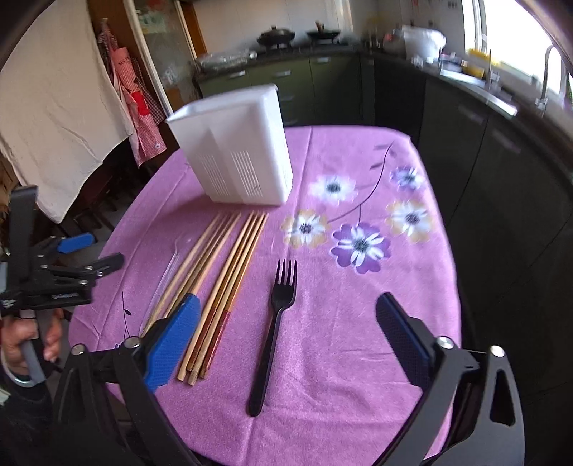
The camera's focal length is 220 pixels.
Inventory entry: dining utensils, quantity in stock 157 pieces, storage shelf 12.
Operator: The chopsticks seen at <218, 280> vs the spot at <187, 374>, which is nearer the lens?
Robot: The spot at <187, 374>.
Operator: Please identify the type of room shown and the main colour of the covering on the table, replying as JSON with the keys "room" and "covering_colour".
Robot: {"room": "kitchen", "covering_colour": "purple"}
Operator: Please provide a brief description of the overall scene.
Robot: Several slender wooden sticks and a dark fork lie on a covered table, with a white rectangular container standing towards the far end. Dark cabinets and a counter are visible in the background, and cloth hangs at the left. Gripper fingers with black and blue parts extend into the lower part of the view, and a hand holds a black device at the left edge.
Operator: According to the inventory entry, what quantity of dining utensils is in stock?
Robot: 157 pieces
